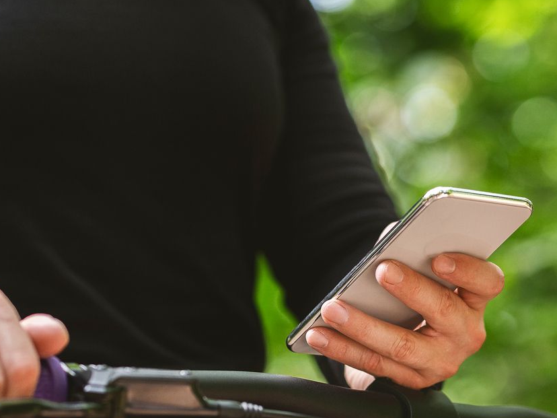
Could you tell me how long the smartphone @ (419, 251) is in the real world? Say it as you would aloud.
Fifteen centimetres.

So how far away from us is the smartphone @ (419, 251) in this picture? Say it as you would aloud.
Eighty centimetres.

